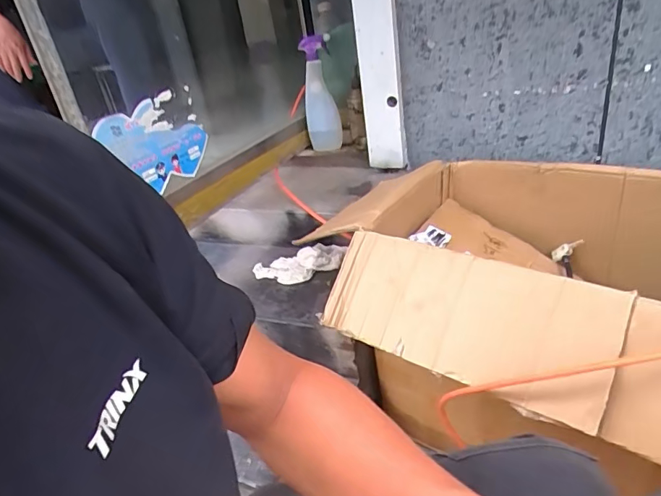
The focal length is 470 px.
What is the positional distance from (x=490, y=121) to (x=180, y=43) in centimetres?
88.7

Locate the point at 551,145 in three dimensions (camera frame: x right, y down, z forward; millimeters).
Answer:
(489, -226, 1048)

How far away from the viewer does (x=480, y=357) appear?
25.09 inches

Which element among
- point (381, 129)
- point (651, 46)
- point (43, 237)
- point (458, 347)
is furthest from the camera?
point (381, 129)

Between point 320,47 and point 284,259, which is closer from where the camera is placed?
point 284,259

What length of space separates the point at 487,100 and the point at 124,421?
40.39 inches

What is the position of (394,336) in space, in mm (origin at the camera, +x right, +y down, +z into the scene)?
(96, 132, 708)

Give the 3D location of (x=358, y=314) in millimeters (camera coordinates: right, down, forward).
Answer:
(44, 105, 745)

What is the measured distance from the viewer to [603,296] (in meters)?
0.57

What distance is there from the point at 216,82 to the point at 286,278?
2.235 ft

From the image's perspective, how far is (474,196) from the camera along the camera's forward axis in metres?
1.02

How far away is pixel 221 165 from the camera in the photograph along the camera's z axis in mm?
1148

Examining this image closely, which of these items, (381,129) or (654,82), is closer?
(654,82)

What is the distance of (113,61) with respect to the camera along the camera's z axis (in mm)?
1440

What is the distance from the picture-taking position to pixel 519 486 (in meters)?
0.39

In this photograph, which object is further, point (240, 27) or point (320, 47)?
point (240, 27)

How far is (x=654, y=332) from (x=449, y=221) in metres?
0.52

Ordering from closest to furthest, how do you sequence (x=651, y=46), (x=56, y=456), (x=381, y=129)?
(x=56, y=456)
(x=651, y=46)
(x=381, y=129)

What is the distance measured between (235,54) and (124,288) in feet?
4.22

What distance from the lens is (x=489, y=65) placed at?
1.01 metres

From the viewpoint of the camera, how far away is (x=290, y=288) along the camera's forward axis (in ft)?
3.38

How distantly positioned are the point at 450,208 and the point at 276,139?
19.11 inches

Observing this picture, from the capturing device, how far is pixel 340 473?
1.153 ft
